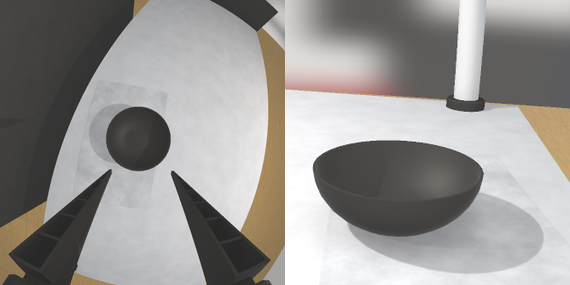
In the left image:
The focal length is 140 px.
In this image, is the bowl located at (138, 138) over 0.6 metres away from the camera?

No.

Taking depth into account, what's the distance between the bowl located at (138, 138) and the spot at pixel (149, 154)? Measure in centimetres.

6.2 centimetres

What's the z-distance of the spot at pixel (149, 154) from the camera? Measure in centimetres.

That's 43.8 centimetres.

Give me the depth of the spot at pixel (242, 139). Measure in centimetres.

Around 50.3 centimetres.

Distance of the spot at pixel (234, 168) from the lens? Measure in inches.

I'd say 19.2 inches.

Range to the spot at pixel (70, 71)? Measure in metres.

Somewhere near 0.681 metres.

